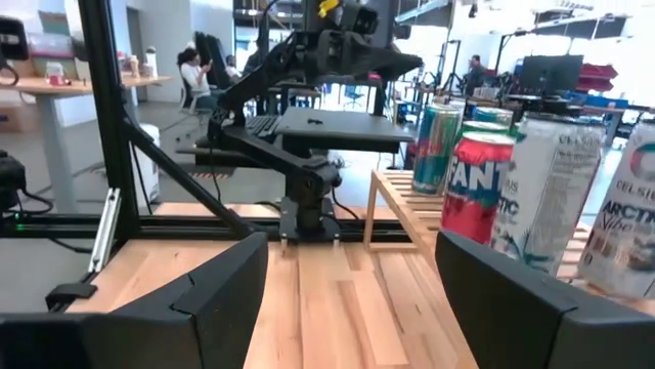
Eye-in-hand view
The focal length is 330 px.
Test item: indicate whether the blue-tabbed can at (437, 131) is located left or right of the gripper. Right
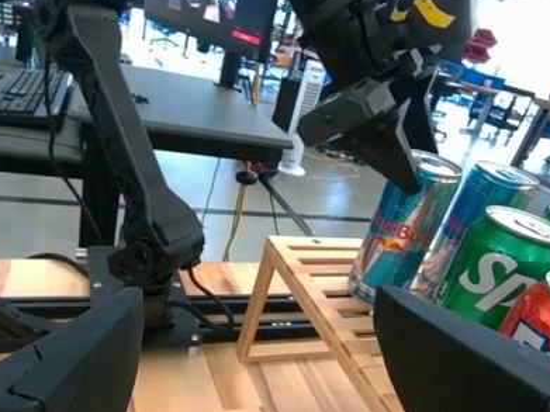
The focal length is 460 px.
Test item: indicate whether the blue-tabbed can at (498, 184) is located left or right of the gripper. Right
